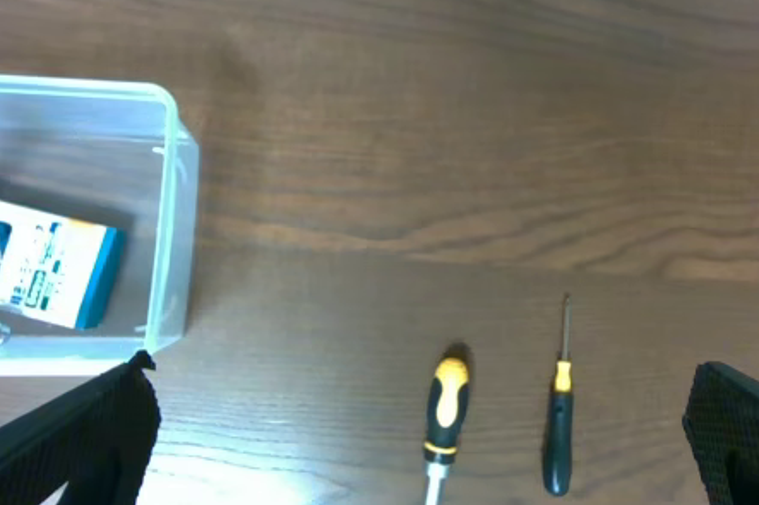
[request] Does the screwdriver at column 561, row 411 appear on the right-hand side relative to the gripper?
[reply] Yes
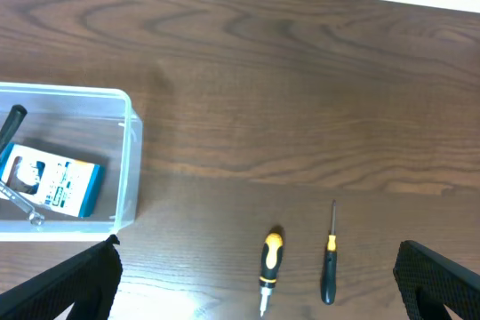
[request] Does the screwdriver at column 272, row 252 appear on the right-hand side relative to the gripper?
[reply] Yes
